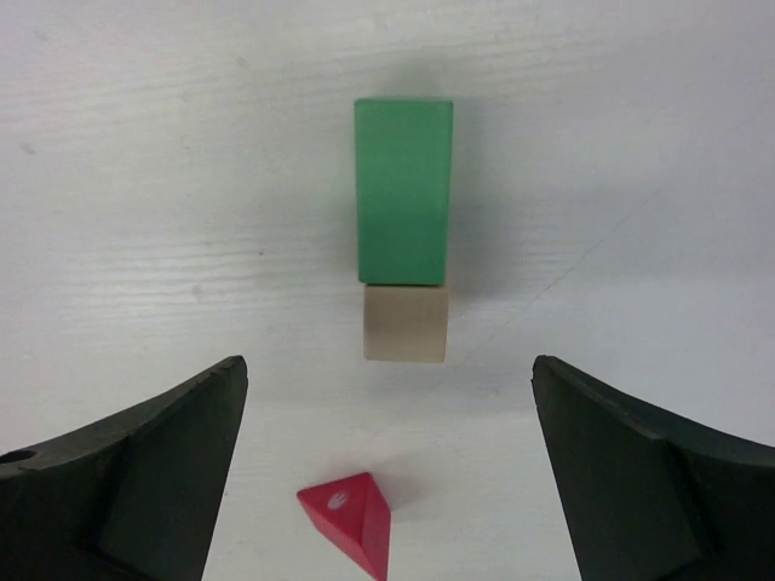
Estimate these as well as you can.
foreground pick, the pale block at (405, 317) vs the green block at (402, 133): green block
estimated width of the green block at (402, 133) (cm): 2.8
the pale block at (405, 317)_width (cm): 2.9
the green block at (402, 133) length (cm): 5.7
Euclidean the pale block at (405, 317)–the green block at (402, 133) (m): 0.061
